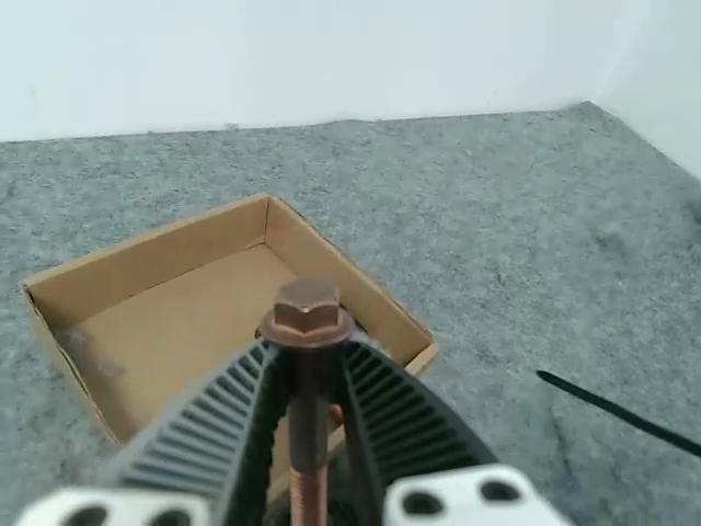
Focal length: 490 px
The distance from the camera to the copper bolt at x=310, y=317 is 0.103 meters.
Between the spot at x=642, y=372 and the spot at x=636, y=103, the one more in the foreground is the spot at x=642, y=372.
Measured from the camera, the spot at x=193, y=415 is 0.095 meters away.
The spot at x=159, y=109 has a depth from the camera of 0.404 meters.
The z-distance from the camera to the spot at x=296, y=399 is 0.117 meters.
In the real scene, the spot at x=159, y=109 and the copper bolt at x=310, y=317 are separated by 0.362 meters, point to point.
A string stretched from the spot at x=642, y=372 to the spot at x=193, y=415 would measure 0.314 meters.
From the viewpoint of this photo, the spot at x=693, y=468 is 0.277 meters away.
